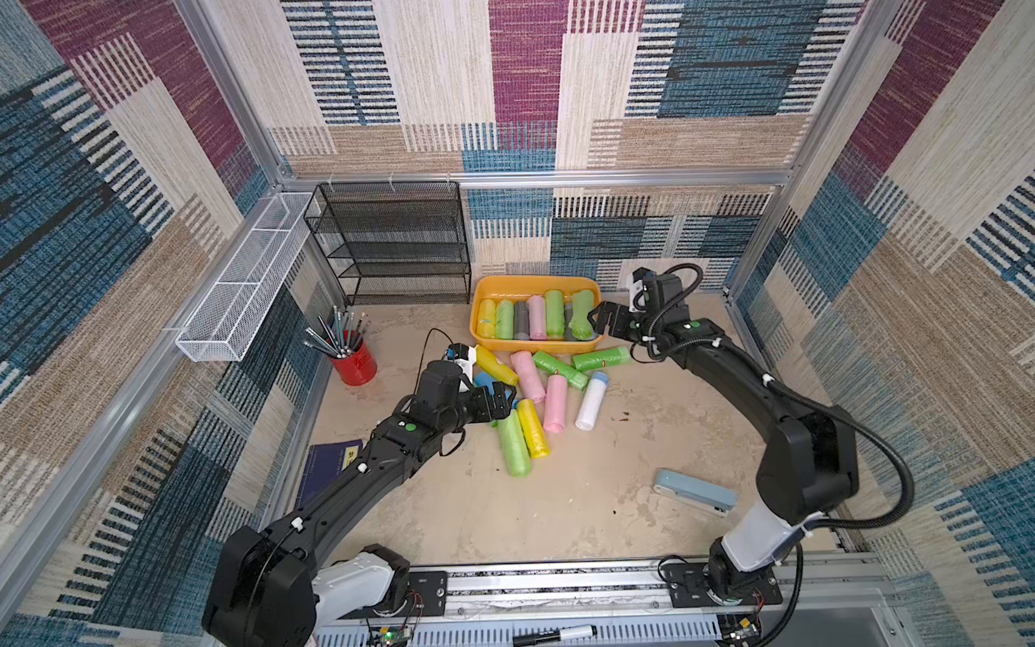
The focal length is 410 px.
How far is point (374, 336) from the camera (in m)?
1.149
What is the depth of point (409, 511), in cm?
84.9
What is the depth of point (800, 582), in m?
0.732
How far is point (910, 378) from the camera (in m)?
0.698
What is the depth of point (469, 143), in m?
0.903
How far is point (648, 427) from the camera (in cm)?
95.7
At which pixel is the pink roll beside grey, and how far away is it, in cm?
(537, 302), 116.2 cm
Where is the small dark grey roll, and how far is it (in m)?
(521, 309), 1.144 m
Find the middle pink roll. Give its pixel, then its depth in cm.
(556, 385), 99.4 cm
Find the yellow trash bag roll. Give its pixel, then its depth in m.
(487, 314), 1.130 m
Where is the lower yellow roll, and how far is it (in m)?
(538, 445), 0.890 m
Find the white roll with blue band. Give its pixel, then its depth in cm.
(594, 397), 96.7 cm
